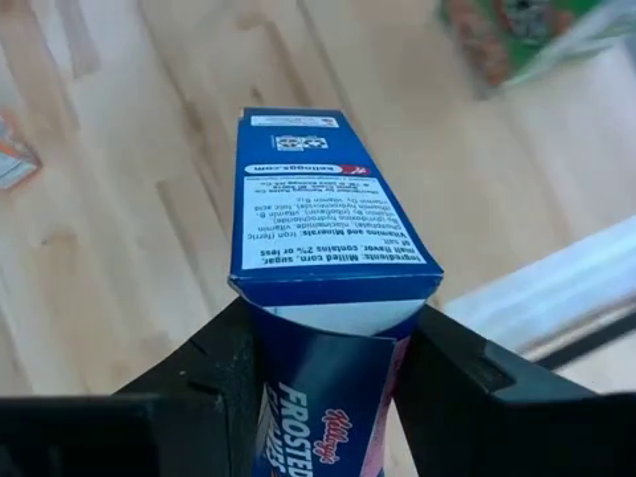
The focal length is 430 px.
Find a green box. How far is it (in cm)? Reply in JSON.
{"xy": [521, 35], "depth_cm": 22.9}
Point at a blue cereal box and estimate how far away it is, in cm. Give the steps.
Location: (338, 273)
Endpoints: (239, 292), (433, 292)
Size in the image = 433 - 239 = 194 px
Actual size ≈ 3.7 cm
Depth = focal length × actual size / size in the image = 430 × 3.7 / 194 = 8.2 cm
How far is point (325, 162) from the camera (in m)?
0.125
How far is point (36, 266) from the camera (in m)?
0.410
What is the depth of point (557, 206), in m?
0.286
